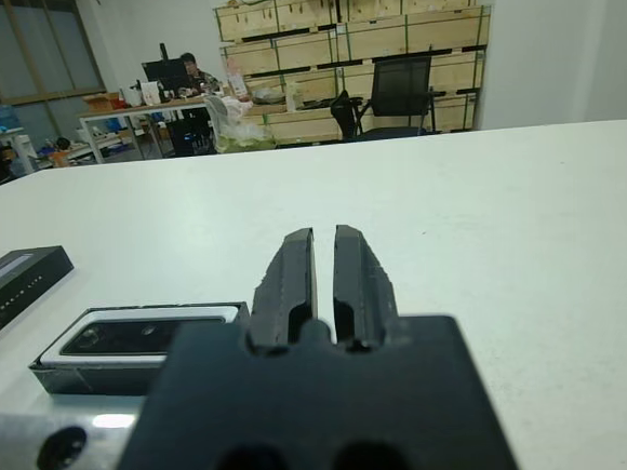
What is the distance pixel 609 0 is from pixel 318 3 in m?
1.933

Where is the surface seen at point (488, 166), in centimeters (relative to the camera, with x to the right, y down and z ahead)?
(23.3, -9.1, 42.5)

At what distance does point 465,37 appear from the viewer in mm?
2291

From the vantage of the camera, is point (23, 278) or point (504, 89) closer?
point (23, 278)

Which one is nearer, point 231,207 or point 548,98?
point 231,207

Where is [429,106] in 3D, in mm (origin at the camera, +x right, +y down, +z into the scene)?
(787, -870, 2182)

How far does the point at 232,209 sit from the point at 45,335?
0.734ft

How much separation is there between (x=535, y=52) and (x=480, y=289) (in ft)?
8.488

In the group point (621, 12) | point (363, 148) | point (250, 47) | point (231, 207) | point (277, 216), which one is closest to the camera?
point (277, 216)

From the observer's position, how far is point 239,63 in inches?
115.84

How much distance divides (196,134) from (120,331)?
12.788ft

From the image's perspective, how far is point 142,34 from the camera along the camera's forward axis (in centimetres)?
395.4

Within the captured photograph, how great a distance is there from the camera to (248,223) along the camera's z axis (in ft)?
1.186

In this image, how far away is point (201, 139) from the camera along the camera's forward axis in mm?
3720

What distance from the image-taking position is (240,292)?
24.3 centimetres

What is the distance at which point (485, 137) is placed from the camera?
0.558 metres

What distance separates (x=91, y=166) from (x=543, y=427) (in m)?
0.900

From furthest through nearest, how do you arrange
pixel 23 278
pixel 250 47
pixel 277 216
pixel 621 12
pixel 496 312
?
pixel 250 47 → pixel 621 12 → pixel 277 216 → pixel 23 278 → pixel 496 312

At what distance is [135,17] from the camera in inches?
153.57

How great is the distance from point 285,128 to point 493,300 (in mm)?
2716

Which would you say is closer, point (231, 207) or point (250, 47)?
point (231, 207)

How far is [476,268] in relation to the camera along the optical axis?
0.231 metres

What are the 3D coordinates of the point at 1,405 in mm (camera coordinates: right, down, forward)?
(-174, 95, 174)
